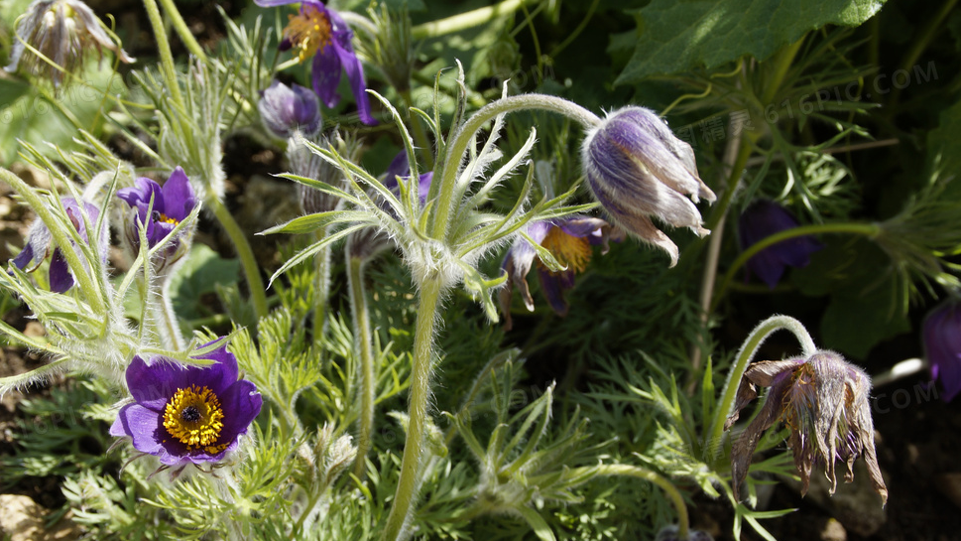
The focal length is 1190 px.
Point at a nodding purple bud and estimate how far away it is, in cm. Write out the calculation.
Location: (645, 176)
Endpoints: (606, 116), (677, 259)
Apparent size = sqrt((677 - 606)^2 + (259 - 116)^2) = 160 px
Actual size ≈ 4.6 cm
Depth = focal length * actual size / apparent size = 1190 * 4.6 / 160 = 34.2 cm
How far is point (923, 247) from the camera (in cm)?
46.6
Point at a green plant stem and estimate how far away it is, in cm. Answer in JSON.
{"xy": [415, 421], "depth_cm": 36.6}
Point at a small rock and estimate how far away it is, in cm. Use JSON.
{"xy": [31, 529], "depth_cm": 45.6}
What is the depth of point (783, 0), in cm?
43.1
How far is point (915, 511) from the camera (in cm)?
52.4
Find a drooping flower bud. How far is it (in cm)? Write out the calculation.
Location: (810, 416)
Endpoints: (738, 388), (875, 442)
Apparent size = sqrt((875 - 738)^2 + (442 - 388)^2) = 147 px
Actual size ≈ 4.4 cm
Depth = focal length * actual size / apparent size = 1190 * 4.4 / 147 = 35.6 cm
